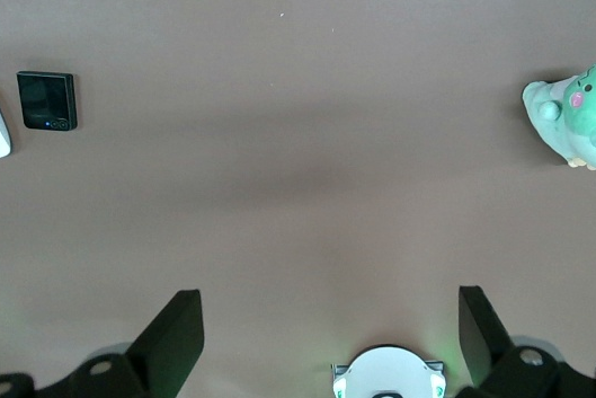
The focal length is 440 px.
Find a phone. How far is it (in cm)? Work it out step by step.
Pixel: (47, 99)
Edge pixels: (47, 72), (47, 130)
Size in the image = 130 − 72 = 58 px
True size ≈ 8.6 cm
Depth = focal length × true size ÷ size in the image = 440 × 8.6 ÷ 58 = 65.2 cm
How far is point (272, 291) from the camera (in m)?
0.704
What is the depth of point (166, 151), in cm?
65.3
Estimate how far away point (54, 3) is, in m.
0.606
